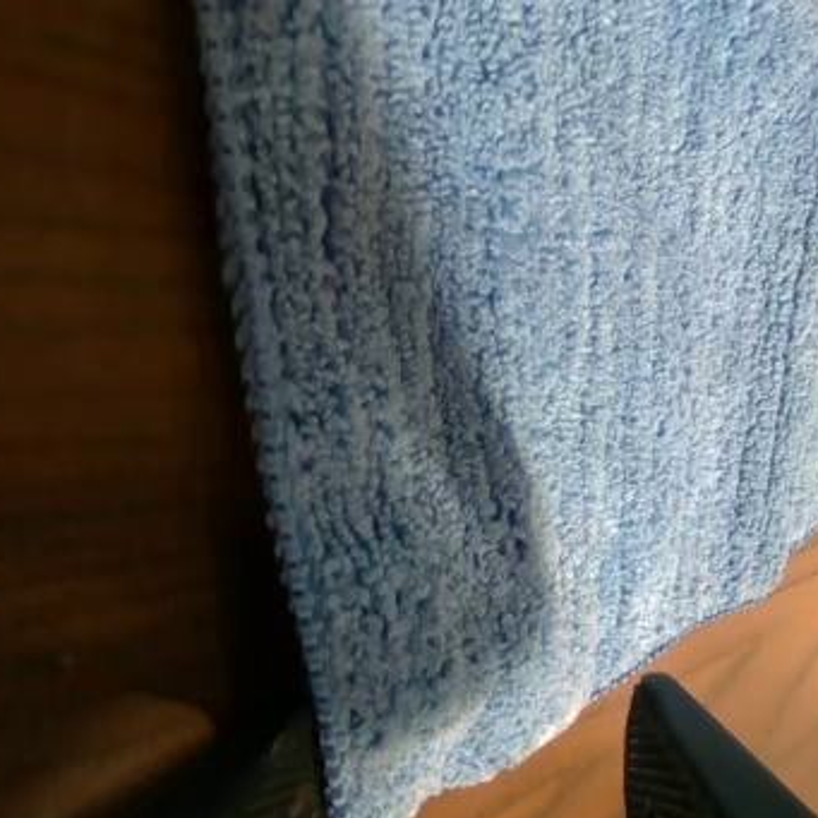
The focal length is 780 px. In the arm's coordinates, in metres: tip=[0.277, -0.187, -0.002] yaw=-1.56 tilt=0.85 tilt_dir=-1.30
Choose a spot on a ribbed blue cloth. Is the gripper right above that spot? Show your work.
Ribbed blue cloth: pixel (612, 219)
Where the gripper would land: (427, 689)
Gap right in the picture ≈ 0.039 m
Gap up in the picture ≈ 0.058 m
Picture right, in the arm's axes = (cos(yaw), sin(yaw)) = (cos(-1.56), sin(-1.56)) = (0.011, -1.000)
Picture up, in the arm's axes = (-sin(yaw), cos(yaw)) = (1.000, 0.011)
Move = gap right · picture right + gap up · picture up = 0.039 · (0.011, -1.000) + 0.058 · (1.000, 0.011) = (0.058, -0.038) m
New position = tip + move = (0.277, -0.187) + (0.058, -0.038) = (0.335, -0.225) m
Length of the move = √(0.058² + (-0.038)²) = 0.069 m
Lined up (within 0.02 m)? 0.069 ≥ 0.02, so no
